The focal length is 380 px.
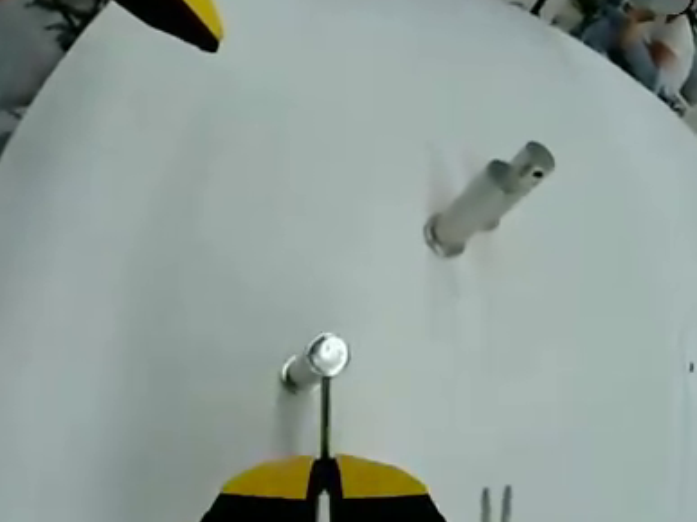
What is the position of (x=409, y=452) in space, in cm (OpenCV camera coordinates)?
(3.1, 9.1, 16.5)

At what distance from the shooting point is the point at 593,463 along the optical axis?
18.7 cm

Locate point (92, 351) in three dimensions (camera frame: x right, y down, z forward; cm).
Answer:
(-11.8, 4.1, 14.4)

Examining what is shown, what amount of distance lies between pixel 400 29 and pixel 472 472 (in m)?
0.343

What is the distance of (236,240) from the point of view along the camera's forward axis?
184mm

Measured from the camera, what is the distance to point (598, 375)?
0.695ft

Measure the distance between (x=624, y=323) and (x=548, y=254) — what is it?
9.2 cm

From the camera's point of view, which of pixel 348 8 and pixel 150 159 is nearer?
pixel 150 159

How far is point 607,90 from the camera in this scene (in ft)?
1.295

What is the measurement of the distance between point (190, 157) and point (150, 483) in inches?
6.69

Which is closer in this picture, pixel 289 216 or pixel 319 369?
pixel 319 369

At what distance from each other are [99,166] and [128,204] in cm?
3.6

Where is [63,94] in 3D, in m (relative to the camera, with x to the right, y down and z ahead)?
(-0.194, -0.123, 0.193)

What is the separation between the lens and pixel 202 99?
215 mm

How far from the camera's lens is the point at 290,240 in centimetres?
19.1

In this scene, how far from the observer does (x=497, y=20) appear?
1.218 feet

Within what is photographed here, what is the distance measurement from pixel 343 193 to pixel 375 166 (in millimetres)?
30

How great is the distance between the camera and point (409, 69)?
0.899ft

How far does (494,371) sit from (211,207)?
17.4 centimetres

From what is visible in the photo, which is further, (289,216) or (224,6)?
(224,6)

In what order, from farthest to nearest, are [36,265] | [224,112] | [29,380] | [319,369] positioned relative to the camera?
[224,112], [36,265], [29,380], [319,369]

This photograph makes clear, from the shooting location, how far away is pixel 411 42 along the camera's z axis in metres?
0.294

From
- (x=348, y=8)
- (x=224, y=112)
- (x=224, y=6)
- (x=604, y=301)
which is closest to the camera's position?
(x=224, y=112)
